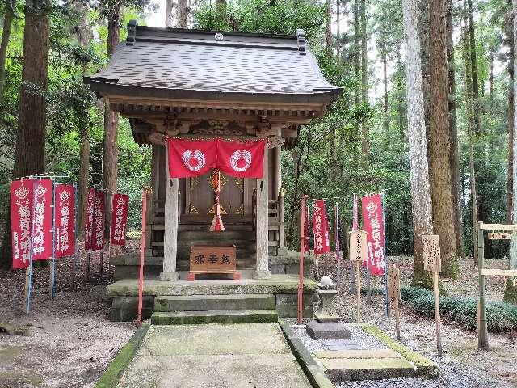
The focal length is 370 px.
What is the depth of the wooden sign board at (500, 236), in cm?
543.8
